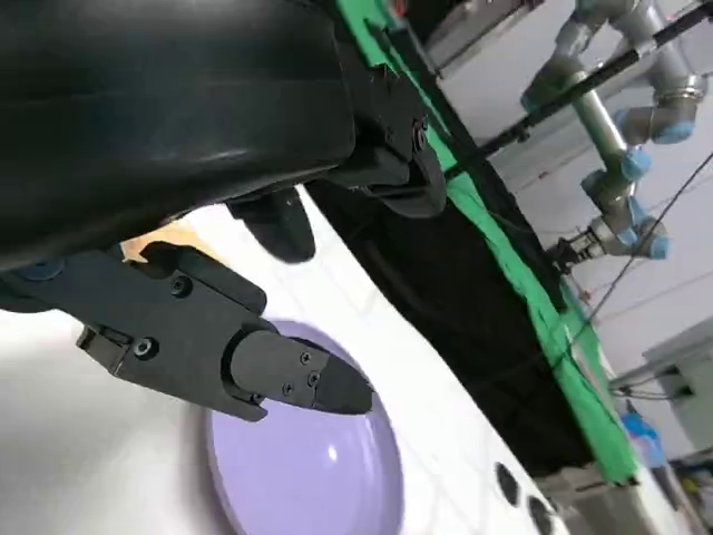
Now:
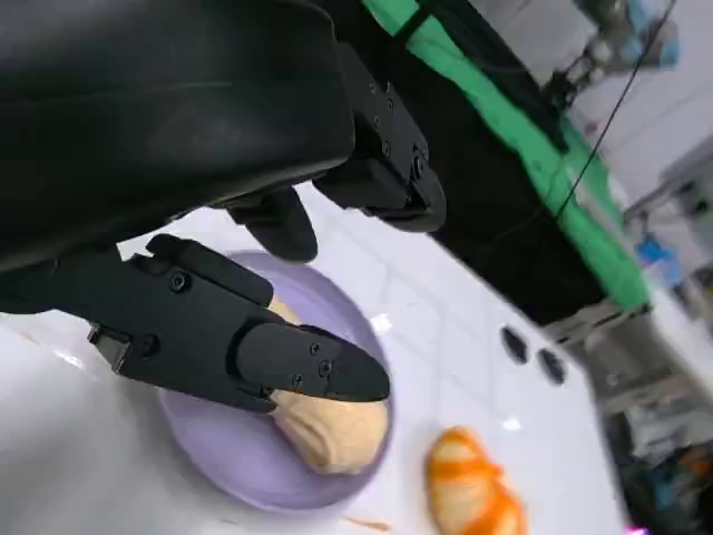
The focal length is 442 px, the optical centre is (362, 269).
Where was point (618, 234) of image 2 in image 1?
[608, 398]
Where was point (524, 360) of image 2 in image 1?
[515, 504]
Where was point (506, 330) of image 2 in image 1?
[501, 466]
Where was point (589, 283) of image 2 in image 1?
[578, 442]
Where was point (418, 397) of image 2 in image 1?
[418, 513]
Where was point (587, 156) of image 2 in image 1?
[581, 320]
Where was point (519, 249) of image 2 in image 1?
[513, 392]
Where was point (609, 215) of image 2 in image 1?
[600, 379]
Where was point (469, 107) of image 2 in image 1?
[488, 251]
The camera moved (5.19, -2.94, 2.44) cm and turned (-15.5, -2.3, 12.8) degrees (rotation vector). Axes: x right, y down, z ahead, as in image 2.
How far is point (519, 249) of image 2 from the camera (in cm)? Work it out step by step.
Match in image 1: (513, 392)
Lens distortion: small
Corrected for the turn = (513, 392) rotated by (15.5, 2.3, -12.8) degrees = (539, 234)
Disparity in x = 539 − 519 = 20 px
Pixels from centre = 539 − 362 = 177 px
Depth = (focal length × move right − pixels from centre × move ahead) / disparity = (442 × 5.19 − 177 × 2.44) / 20 = (2293.98 − 431.88) / 20 = 1862.1 / 20 = 93.1 cm
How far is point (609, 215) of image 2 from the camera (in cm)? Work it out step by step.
Match in image 1: (600, 379)
Lens distortion: small
Corrected for the turn = (600, 379) rotated by (15.5, 2.3, -12.8) degrees = (625, 202)
Disparity in x = 625 − 609 = 16 px
Pixels from centre = 625 − 362 = 263 px
Depth = (focal length × move right − pixels from centre × move ahead) / disparity = (442 × 5.19 − 263 × 2.44) / 16 = (2293.98 − 641.72) / 16 = 1652.26 / 16 = 103.3 cm
